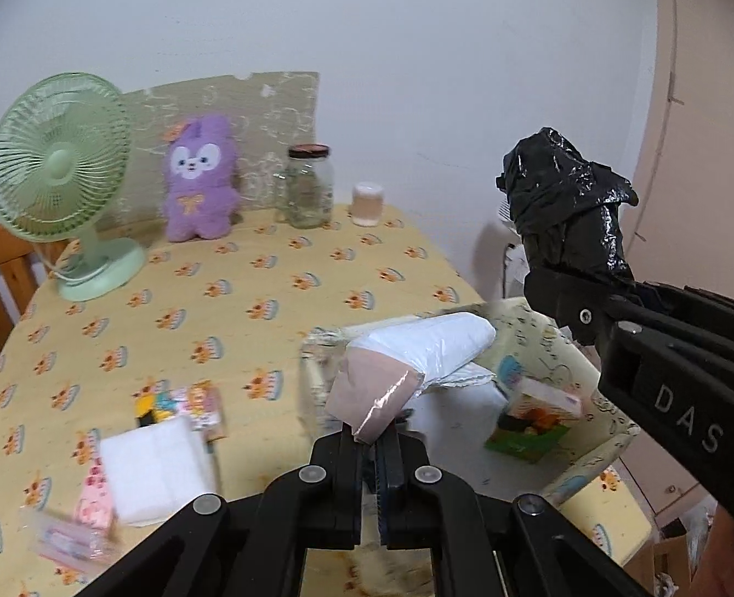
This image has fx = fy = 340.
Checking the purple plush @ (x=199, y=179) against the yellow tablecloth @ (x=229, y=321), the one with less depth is the yellow tablecloth.
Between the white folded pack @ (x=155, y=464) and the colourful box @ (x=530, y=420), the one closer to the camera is the white folded pack.
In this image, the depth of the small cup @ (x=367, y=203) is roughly 23.0 inches.
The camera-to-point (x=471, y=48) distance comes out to 21.9 inches.
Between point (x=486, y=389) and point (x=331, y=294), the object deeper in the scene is point (x=331, y=294).
